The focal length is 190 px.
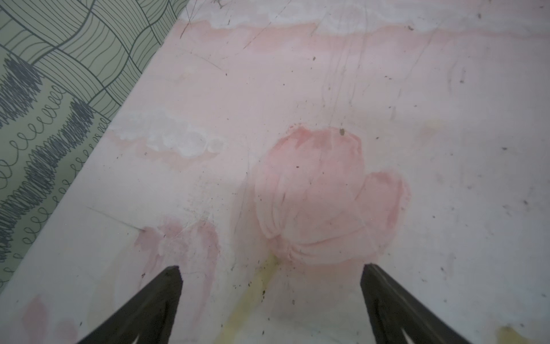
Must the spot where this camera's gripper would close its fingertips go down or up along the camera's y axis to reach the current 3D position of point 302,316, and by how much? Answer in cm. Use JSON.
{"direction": "down", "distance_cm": 3.9}

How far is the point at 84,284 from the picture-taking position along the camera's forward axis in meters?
0.162

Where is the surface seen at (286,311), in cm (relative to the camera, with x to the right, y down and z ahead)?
(1.0, 8.9, 12.6)

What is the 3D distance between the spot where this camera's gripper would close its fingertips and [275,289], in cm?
4.6

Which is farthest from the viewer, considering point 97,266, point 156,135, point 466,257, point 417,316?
point 156,135

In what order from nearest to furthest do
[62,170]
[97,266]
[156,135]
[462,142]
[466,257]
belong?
[466,257] → [462,142] → [97,266] → [156,135] → [62,170]

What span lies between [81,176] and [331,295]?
0.265 meters

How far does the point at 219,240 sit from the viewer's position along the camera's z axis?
152 mm

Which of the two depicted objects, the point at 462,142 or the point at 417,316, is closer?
the point at 417,316

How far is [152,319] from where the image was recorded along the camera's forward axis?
0.248ft

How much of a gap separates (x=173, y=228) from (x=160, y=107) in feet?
0.435

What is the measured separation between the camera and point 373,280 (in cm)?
9.0

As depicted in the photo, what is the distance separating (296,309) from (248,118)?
15.2 cm

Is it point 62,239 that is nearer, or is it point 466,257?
point 466,257

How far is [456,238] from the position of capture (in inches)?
4.81

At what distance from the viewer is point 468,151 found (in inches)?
5.47

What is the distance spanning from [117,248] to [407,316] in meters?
0.208

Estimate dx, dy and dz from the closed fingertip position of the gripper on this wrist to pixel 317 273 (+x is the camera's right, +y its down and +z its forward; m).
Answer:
(0.031, 0.017, 0.035)

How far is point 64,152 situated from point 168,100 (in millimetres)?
138

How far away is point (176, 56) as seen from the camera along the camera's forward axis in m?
0.250

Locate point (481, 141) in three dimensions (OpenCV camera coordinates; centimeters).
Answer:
(15.3, -1.8, 14.0)

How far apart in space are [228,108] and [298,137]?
8.1cm

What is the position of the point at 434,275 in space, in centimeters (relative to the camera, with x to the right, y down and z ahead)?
(10.0, 6.2, 11.8)

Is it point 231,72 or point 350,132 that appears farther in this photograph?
point 231,72

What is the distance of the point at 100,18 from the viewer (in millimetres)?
234

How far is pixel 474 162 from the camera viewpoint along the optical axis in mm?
136

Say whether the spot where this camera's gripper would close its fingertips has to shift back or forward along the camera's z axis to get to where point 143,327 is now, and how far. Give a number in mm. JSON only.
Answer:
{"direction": "back", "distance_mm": 25}
